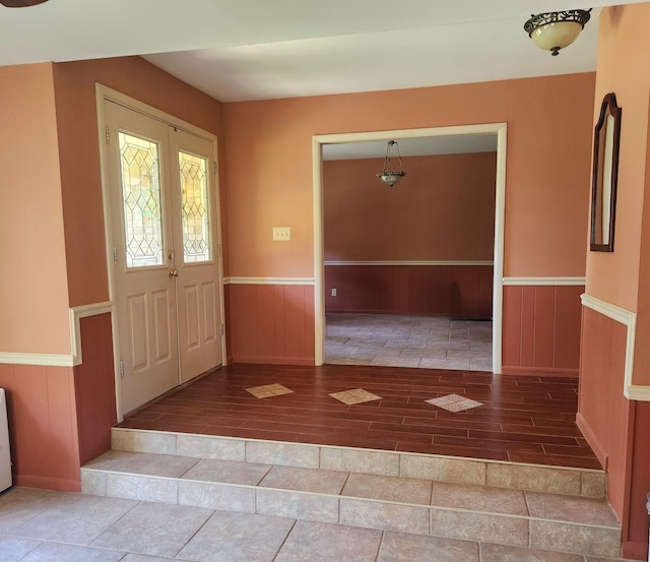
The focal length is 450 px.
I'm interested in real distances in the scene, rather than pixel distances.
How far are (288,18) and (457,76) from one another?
2.07 meters

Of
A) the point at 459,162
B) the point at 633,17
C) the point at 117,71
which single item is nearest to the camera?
the point at 633,17

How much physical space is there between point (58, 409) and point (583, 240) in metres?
3.74

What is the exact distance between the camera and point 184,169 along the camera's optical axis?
3.50m

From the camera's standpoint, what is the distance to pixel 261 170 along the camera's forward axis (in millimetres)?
4031

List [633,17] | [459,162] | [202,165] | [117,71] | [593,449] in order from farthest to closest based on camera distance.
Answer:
[459,162] > [202,165] > [117,71] > [593,449] > [633,17]

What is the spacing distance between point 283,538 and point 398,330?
12.2 feet

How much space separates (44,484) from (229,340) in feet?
6.20

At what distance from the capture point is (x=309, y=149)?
3.91 meters

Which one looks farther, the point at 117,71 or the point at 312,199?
the point at 312,199

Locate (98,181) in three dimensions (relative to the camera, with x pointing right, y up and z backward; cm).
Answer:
(-131, 57, -261)

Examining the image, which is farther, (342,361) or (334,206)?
(334,206)

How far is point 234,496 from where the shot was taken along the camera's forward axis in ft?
7.56

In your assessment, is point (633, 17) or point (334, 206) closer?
point (633, 17)

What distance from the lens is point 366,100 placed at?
375 cm

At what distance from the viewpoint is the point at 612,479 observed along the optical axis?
204 centimetres

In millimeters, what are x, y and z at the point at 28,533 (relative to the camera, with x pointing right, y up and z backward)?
(-1396, -1188, -2135)

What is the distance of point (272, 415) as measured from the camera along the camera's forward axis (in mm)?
2885

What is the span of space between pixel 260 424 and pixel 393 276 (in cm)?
448

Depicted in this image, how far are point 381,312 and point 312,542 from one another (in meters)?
5.01

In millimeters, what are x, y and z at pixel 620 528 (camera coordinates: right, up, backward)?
(1255, -1054, -1925)

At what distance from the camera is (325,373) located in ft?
12.4

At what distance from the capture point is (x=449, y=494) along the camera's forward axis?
2174mm
